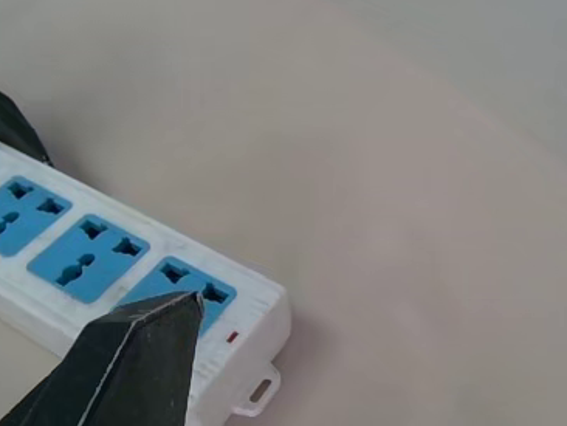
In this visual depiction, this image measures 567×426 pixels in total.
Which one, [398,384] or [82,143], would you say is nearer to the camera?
[398,384]

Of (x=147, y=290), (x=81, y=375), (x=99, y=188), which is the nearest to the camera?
(x=81, y=375)

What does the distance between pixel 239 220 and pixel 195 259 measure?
6.1 cm

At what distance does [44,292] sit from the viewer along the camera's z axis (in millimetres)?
224

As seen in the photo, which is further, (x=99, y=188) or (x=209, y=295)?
(x=99, y=188)

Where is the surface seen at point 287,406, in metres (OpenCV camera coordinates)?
(0.002, 0.072, 0.224)

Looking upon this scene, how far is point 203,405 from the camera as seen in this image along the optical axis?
199 mm

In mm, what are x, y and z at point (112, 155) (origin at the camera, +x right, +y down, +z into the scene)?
(-86, -29, 323)

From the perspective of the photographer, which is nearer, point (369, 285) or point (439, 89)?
point (369, 285)

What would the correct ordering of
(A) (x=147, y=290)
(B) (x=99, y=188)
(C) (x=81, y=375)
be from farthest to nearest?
(B) (x=99, y=188)
(A) (x=147, y=290)
(C) (x=81, y=375)

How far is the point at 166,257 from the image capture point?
0.762 ft

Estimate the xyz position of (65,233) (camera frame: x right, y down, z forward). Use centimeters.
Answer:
(-8.3, 0.8, 24.3)

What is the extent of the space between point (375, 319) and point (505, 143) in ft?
0.453

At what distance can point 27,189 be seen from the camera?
0.865 feet

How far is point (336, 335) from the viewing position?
24.5cm

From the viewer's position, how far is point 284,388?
0.230 metres

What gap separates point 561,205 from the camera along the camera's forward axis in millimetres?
291

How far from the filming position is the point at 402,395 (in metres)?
0.223

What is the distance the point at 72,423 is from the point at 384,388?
0.592ft

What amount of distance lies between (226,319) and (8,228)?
97mm

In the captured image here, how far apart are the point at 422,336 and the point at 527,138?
0.147 m

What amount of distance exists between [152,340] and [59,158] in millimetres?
268

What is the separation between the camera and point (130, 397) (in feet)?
0.234
